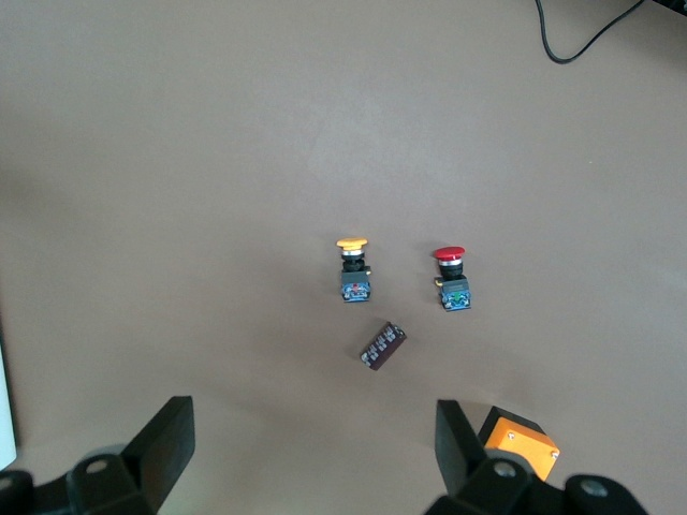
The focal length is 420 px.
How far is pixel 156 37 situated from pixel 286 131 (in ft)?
0.668

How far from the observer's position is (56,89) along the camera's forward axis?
1.766 ft

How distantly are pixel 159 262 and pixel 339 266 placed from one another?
0.246m

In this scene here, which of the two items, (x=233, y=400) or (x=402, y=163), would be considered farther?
(x=233, y=400)

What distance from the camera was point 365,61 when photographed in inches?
20.45

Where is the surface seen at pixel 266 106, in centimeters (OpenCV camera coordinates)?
(-10.2, -19.6, 53.1)

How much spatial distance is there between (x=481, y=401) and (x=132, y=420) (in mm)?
497

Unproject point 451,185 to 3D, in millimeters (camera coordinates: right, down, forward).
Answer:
(136, -96, 536)

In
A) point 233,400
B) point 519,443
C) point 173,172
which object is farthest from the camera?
point 233,400

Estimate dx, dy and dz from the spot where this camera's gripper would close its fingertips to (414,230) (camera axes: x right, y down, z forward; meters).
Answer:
(0.101, -0.098, 0.381)

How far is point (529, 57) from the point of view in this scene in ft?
1.678

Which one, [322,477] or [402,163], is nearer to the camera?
[402,163]

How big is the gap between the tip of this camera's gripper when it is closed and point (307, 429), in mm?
462

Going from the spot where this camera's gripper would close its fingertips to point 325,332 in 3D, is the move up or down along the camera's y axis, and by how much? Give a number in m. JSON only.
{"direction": "down", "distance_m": 0.040}

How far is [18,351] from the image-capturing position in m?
0.588

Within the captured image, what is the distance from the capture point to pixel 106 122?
541mm

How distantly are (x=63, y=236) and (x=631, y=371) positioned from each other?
0.795 m

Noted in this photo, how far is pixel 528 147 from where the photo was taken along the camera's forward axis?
52.5cm

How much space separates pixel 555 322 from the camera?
55.3cm

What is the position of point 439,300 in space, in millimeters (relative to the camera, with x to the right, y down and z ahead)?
(125, 56, 556)

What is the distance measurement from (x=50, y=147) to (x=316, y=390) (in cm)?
48.4

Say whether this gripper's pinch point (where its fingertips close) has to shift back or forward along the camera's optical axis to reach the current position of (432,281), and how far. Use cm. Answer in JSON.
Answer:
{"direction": "forward", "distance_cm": 39.0}

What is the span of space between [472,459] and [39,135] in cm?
65.8

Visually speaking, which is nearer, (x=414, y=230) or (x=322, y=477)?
(x=414, y=230)

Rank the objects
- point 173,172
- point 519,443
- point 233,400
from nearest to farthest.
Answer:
point 519,443
point 173,172
point 233,400

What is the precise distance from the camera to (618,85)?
511mm

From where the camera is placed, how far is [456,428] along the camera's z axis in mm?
125
